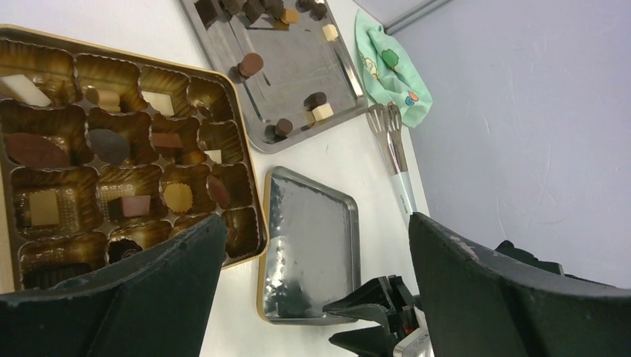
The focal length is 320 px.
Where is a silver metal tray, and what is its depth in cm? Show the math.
Location: (309, 262)
Opposite edges: (307, 324), (315, 182)
Span in the image = sqrt((315 - 307)**2 + (324 - 182)**2) = 142 px
True span ~ 18.8 cm
Distance from the camera = focal length * true span / span in the image = 320 * 18.8 / 142 = 42.4 cm
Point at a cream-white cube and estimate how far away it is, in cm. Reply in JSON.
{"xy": [323, 111], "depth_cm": 50.7}
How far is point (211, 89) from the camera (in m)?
0.318
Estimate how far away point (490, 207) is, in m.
0.781
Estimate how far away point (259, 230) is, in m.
0.306
